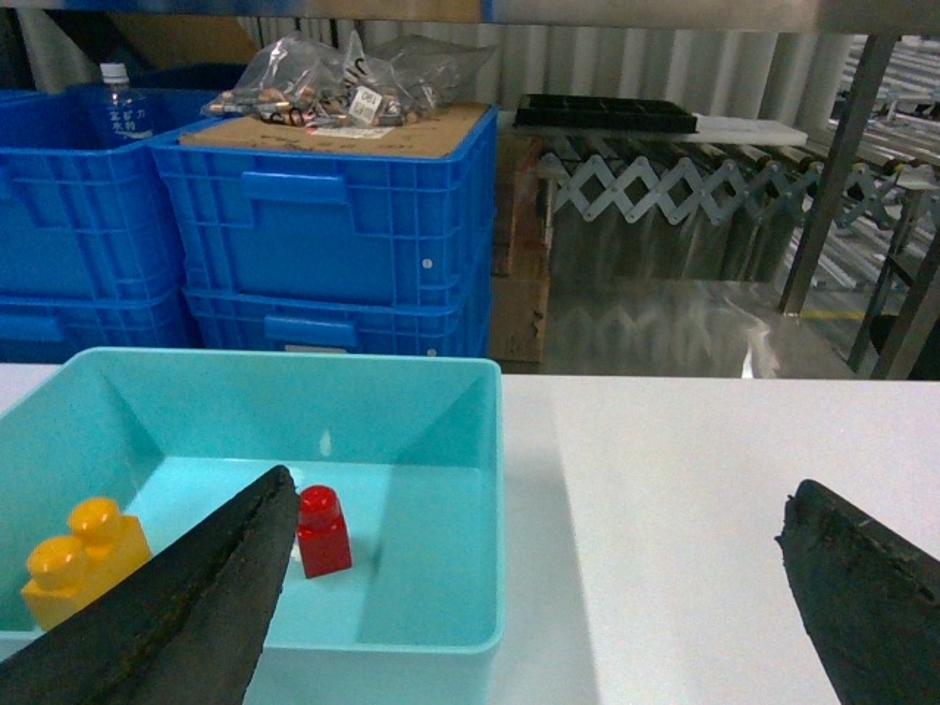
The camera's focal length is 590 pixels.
Quick one: gripper-relative move to the small glossy red plastic block, all three components?
A. left: 110mm / up: 201mm / forward: 191mm B. left: 110mm / down: 201mm / forward: 191mm C. right: 110mm / up: 201mm / forward: 191mm D. right: 110mm / down: 201mm / forward: 191mm
-> B
